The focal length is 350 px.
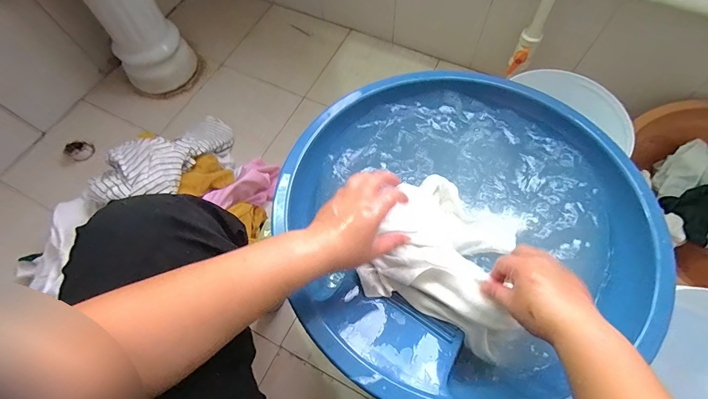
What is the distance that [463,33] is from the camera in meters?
0.96

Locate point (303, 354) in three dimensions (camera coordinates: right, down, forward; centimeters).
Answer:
(-10.5, 32.2, 72.3)

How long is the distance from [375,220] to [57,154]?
1.07 metres

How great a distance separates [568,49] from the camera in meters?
0.86

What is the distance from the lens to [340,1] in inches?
42.52

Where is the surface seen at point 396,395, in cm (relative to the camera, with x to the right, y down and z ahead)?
(4.3, 19.8, 35.2)

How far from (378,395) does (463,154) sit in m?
0.35

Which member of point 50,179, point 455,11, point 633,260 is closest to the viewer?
point 633,260

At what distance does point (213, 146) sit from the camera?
86.4cm

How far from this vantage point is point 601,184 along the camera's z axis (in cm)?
49.9

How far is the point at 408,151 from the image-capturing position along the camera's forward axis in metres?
0.56

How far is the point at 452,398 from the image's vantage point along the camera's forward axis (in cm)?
35.7

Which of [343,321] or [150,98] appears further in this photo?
[150,98]

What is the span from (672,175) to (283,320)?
3.046 ft

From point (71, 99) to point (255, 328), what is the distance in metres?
1.08

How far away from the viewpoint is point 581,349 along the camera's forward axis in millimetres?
279

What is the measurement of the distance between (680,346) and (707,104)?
1.808 feet

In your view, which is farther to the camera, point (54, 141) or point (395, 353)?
point (54, 141)

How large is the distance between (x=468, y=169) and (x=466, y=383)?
289mm

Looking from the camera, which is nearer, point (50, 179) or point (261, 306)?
point (261, 306)

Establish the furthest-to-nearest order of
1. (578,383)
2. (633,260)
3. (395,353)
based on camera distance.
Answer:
(633,260), (395,353), (578,383)

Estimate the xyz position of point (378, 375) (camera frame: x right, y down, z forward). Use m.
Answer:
(0.025, 0.182, 0.361)

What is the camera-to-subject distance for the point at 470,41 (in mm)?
962
